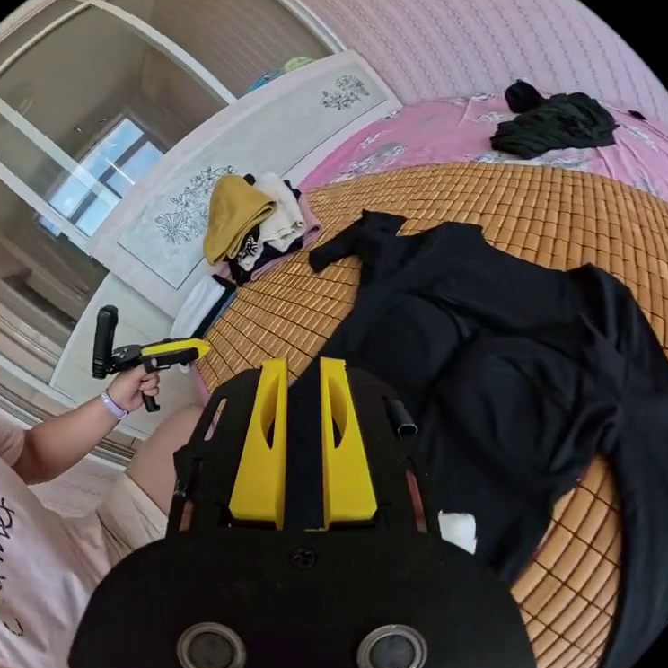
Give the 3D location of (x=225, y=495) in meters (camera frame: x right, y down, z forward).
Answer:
(-0.028, 0.042, 0.054)

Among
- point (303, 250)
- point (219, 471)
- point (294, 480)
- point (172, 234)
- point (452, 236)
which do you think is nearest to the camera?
point (219, 471)

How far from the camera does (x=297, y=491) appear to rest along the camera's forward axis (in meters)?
0.29

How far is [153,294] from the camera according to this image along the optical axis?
89.0cm

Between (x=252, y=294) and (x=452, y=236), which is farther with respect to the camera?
(x=252, y=294)

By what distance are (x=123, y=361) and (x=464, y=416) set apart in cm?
51.0

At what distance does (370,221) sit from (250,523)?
566 mm

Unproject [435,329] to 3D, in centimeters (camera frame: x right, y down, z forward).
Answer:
(12.9, -0.7, 31.2)

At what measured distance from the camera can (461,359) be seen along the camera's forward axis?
265 millimetres

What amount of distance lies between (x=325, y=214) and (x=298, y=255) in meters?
0.19

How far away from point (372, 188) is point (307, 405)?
2.181 ft

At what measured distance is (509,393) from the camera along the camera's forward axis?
220 mm

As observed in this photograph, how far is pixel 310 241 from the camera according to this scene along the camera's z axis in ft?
2.27

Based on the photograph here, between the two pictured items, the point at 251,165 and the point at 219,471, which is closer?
the point at 219,471

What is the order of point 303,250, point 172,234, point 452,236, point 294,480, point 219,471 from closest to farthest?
point 219,471 < point 294,480 < point 452,236 < point 303,250 < point 172,234

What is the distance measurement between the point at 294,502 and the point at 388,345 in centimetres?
24.5

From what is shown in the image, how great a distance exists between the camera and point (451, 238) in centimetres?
39.9

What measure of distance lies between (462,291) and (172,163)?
1131 millimetres

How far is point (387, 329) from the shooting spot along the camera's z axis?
35.2 centimetres

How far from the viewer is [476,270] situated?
34.4 centimetres

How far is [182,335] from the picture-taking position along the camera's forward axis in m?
0.76

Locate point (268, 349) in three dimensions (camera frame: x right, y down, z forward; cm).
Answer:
(-13.6, 3.1, 50.8)
